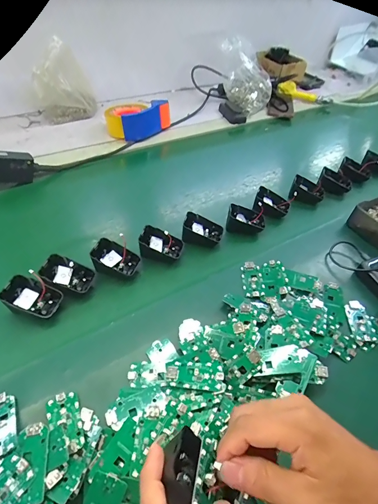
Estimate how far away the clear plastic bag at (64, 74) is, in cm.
75.5
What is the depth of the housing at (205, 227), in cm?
52.8
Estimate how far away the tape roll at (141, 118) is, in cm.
77.7
